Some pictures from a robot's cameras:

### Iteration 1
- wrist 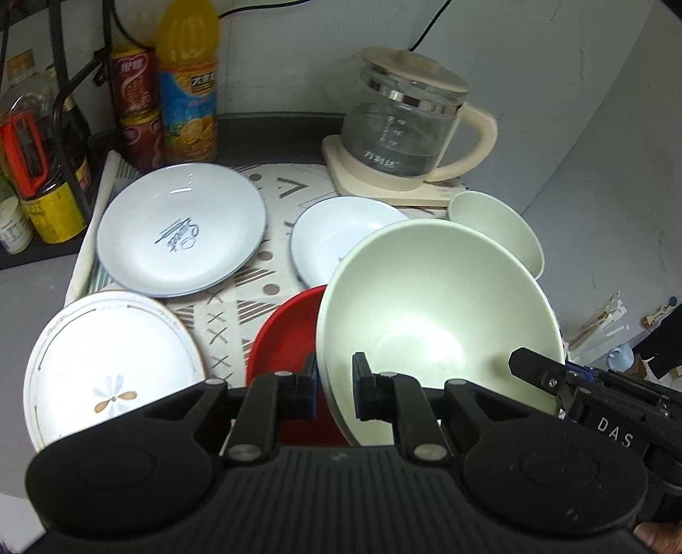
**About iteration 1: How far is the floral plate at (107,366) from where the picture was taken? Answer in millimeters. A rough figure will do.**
232


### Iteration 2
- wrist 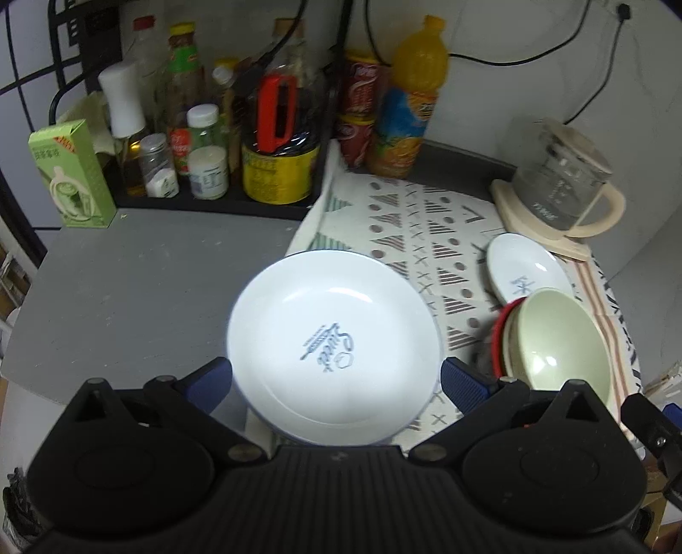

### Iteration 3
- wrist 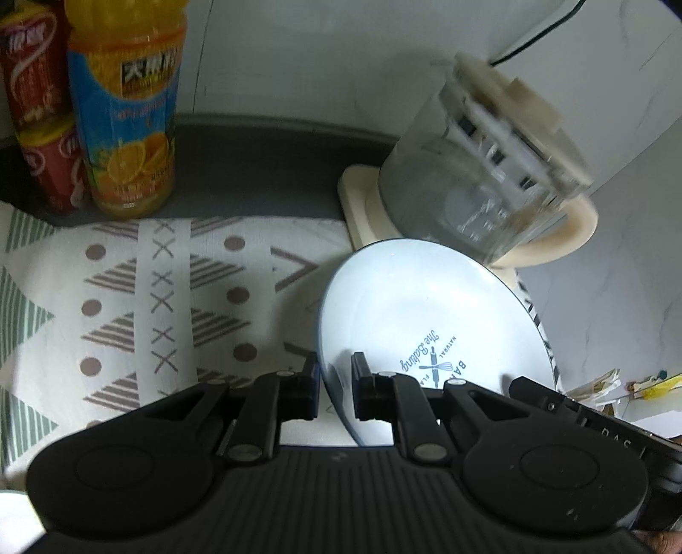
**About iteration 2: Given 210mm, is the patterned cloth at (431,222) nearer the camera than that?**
nope

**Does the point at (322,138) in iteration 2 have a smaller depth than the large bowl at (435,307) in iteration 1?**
nope

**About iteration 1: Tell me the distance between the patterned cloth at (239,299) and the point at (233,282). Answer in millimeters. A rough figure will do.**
22

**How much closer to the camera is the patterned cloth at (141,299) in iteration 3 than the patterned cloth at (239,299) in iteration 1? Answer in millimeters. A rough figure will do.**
107

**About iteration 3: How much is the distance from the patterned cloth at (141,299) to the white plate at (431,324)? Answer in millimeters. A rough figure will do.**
209

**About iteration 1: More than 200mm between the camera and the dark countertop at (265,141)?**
yep

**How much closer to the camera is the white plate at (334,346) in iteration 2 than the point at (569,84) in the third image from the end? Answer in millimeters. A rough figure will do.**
190

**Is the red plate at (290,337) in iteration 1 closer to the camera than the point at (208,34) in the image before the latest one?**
yep

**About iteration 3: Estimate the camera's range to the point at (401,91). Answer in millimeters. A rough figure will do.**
289

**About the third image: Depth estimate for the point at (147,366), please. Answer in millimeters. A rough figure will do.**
188

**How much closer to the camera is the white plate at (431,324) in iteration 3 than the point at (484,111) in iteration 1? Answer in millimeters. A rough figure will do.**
147

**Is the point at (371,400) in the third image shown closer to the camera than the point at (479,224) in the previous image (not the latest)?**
yep

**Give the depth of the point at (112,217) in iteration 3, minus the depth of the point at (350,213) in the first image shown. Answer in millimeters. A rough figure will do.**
-175

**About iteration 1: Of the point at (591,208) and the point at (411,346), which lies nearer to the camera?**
point at (411,346)

